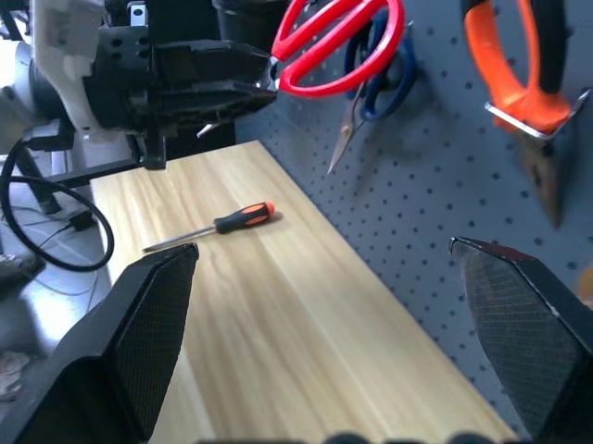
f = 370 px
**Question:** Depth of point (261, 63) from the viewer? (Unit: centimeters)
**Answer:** 23.9 cm

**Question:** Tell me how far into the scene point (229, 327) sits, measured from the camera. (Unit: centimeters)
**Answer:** 38.3 cm

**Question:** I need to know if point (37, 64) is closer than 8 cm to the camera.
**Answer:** No

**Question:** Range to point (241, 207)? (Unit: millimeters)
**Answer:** 526 mm

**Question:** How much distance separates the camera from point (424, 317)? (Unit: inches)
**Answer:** 14.9 in

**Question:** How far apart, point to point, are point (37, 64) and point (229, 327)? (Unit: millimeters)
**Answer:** 287 mm

